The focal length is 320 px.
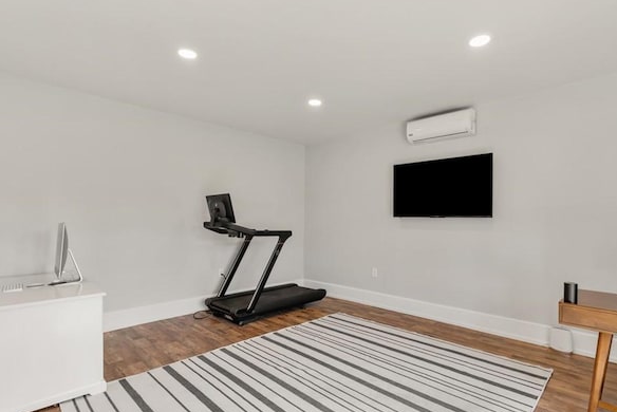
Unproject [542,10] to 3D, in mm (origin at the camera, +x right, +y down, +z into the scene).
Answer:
(1363, -1141, 1815)

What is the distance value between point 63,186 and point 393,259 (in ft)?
12.1

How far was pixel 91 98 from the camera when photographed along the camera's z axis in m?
3.36

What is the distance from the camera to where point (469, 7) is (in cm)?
182

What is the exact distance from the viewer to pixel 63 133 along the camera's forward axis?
3.21 m

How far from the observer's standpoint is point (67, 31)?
7.18 ft

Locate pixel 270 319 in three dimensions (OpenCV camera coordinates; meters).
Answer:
(-0.42, 1.30, 3.75)

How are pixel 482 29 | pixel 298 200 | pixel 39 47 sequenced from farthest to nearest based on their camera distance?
1. pixel 298 200
2. pixel 39 47
3. pixel 482 29

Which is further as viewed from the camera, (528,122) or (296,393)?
(528,122)

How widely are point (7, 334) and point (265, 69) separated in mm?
2453

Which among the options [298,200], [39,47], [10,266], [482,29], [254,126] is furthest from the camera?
[298,200]

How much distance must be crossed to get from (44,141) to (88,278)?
1369 millimetres

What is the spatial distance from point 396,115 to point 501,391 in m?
2.90

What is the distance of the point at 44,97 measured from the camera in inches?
122

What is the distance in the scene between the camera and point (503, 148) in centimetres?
325

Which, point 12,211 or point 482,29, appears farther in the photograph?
point 12,211

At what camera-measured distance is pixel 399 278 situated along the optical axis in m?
4.08

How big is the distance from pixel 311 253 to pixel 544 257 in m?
3.17

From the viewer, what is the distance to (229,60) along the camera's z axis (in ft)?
8.34

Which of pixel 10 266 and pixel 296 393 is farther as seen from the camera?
pixel 10 266

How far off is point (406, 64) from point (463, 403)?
2.44 m

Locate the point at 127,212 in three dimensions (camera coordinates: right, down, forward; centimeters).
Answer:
(-195, 7, 357)

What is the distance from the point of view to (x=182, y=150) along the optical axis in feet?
13.1
